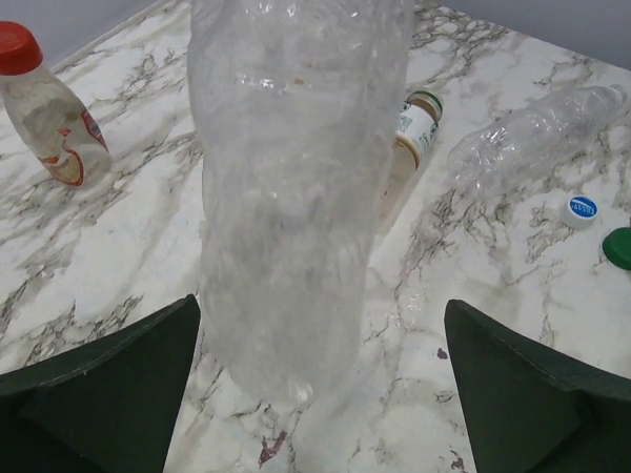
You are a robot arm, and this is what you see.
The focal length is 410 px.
If the green cap located at (629, 249) were nudged slightly to the right in the image, would the gap between it and the bottle located at (517, 149) in the photo shrink? Answer: no
Should a rope on the green cap located at (629, 249) be pulled leftwards to centre it in the frame? Answer: yes
After mirroring the image top-to-bottom, which would appear higher, the bottle located at (517, 149) or the green cap located at (629, 249)? Answer: the green cap
Taking x to grow rightward, would the offset dx = x_object - x_centre for the bottle located at (517, 149) be positive or negative? Answer: positive
